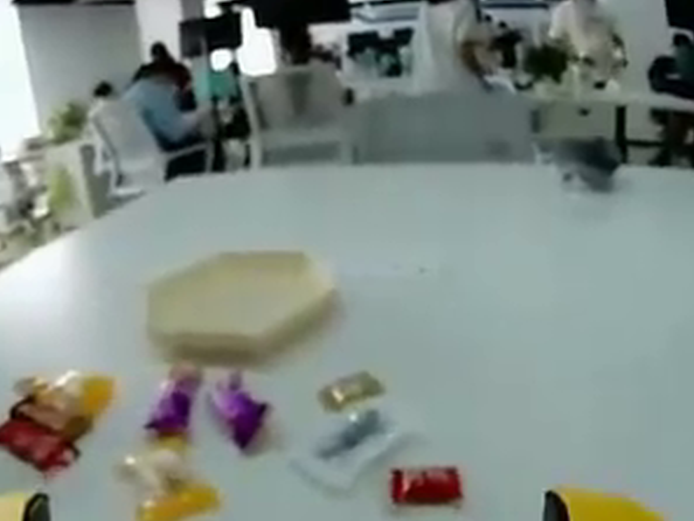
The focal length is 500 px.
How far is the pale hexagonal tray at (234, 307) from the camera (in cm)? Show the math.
Physical span ≈ 19.7 cm
Opposite edges: (148, 308), (332, 308)
Span in the image = 332 - 148 = 184 px
Distance = focal length · physical span / span in the image = 500 · 19.7 / 184 = 53.5 cm
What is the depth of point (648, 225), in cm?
59.9
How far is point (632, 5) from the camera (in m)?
3.89
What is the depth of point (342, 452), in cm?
30.6
